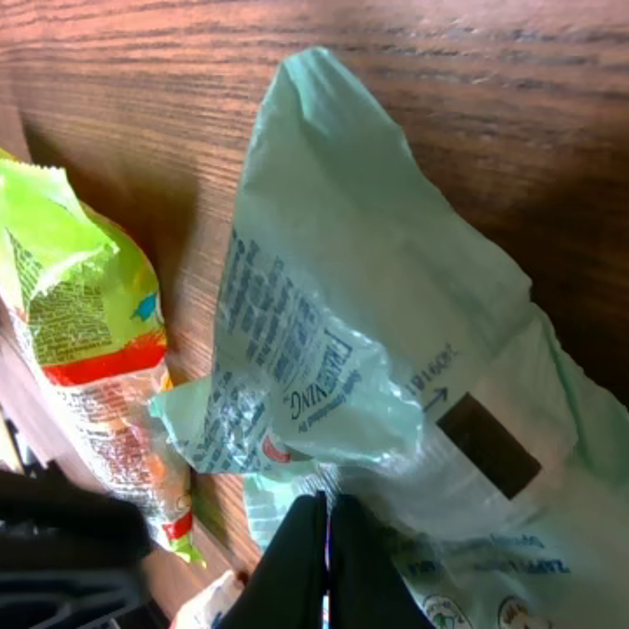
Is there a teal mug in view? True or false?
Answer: false
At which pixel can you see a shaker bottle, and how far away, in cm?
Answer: no shaker bottle in this image
what is distance of the dark rectangle to the camera
Give it in cm. Just the number.
Answer: 6.6
